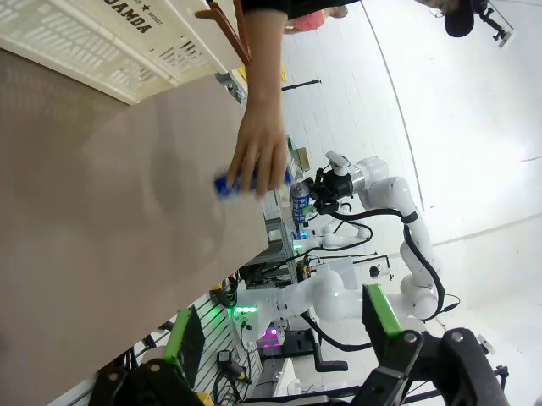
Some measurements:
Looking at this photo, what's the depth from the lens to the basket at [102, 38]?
approximately 0.25 m
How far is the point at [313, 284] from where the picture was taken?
approximately 1.02 m
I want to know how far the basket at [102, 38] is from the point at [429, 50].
approximately 4.77 m
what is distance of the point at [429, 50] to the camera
approximately 3.69 m
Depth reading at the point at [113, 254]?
approximately 0.35 m
